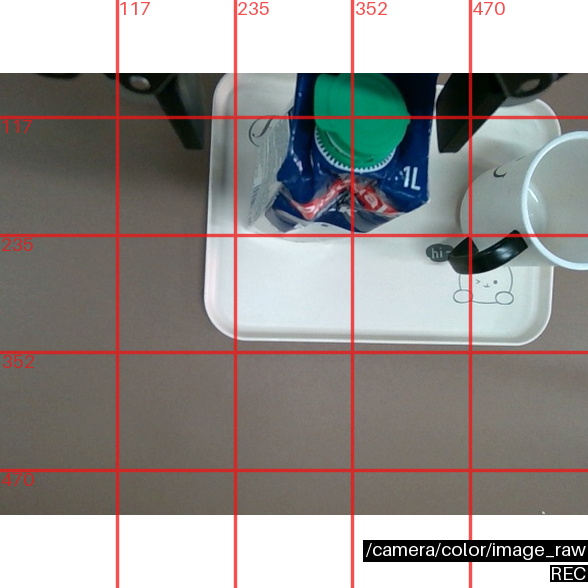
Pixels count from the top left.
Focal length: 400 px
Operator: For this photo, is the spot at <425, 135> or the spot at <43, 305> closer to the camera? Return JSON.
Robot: {"answer": "spot at <425, 135>"}
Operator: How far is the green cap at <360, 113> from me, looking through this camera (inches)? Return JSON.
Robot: {"answer_in": 5.1}
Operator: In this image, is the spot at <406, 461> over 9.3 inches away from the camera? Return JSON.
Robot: {"answer": true}
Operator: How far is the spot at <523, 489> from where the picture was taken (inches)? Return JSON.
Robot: {"answer_in": 14.8}
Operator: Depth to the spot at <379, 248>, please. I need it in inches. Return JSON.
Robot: {"answer_in": 13.3}
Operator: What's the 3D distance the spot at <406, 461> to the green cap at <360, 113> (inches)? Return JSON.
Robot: {"answer_in": 12.6}
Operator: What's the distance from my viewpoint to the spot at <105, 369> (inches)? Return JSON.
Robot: {"answer_in": 12.4}
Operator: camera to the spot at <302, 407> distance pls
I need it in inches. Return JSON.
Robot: {"answer_in": 13.4}
